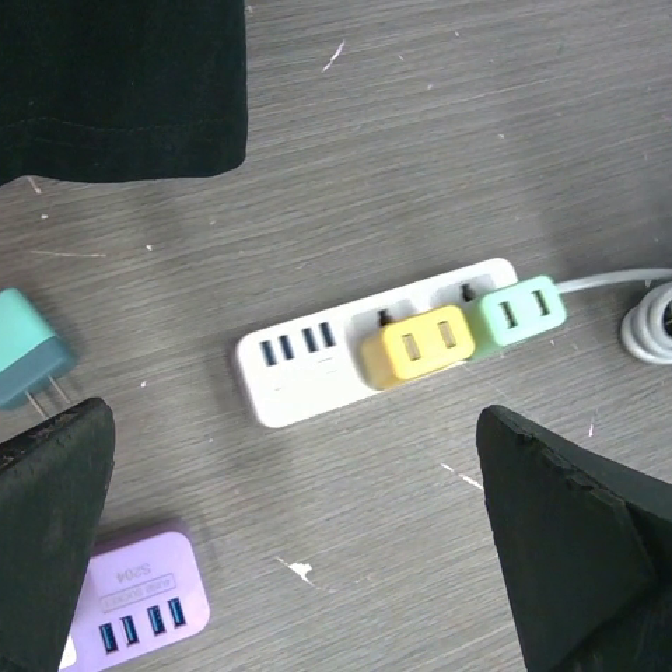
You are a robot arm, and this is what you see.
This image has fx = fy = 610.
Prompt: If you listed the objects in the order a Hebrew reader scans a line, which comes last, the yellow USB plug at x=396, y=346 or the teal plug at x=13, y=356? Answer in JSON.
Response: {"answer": "the teal plug"}

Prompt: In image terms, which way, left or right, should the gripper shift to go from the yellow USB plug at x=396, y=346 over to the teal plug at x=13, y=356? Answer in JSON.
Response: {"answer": "left"}

